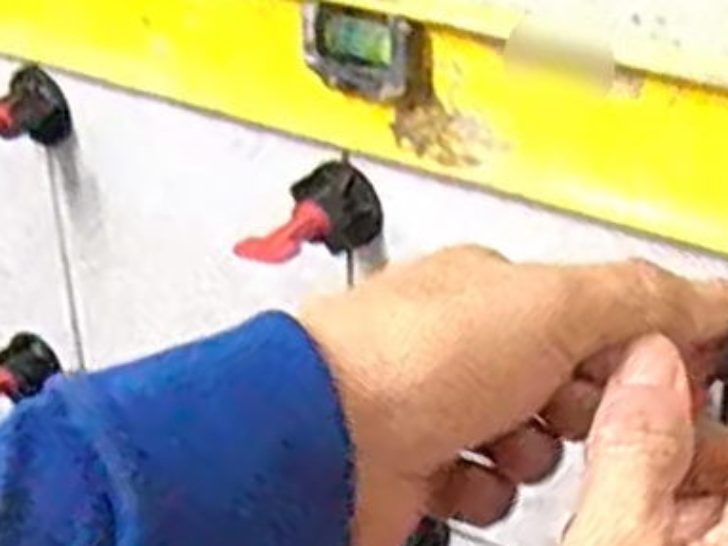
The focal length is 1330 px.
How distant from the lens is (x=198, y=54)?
500mm

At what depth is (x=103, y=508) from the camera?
0.279m

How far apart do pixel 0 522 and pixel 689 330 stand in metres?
0.181

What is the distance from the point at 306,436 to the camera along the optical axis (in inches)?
11.80

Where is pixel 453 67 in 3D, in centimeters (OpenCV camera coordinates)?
(2.9, -6.6, 43.3)

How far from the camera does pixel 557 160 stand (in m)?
0.427

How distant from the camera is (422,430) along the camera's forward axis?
0.313 metres

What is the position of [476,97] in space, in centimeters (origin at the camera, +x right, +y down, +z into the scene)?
(3.7, -5.7, 43.4)

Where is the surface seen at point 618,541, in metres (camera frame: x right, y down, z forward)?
(0.058, 0.062, 0.298)

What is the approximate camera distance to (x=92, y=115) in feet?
1.792

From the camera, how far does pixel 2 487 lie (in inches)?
10.71

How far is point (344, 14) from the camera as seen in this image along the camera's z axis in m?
0.453

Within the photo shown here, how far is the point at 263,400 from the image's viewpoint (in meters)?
0.298

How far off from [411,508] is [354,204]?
16.9 centimetres
